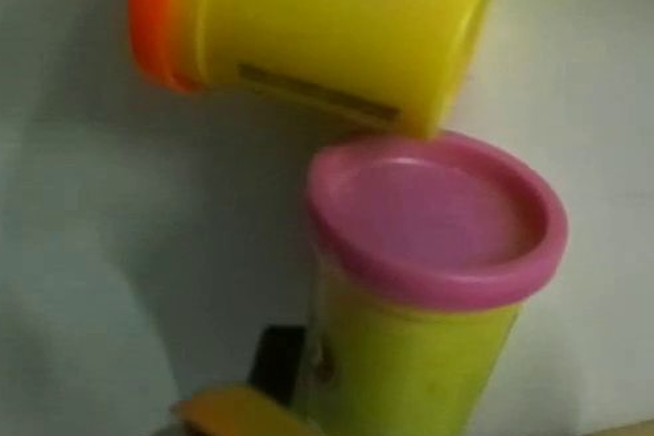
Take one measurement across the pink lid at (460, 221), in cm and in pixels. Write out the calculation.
Real size ≈ 4.9 cm
Edge pixels: (313, 221), (566, 221)
Apparent size = 566 - 313 = 253 px
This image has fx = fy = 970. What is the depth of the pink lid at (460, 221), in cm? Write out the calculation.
Depth = focal length * real size / apparent size = 970 * 4.9 / 253 = 18.8 cm
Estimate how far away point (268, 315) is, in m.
0.242
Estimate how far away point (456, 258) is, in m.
0.173
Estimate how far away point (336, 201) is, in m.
0.178
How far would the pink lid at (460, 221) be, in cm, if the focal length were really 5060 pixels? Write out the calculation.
Depth = focal length * real size / apparent size = 5060 * 4.9 / 253 = 98.0 cm
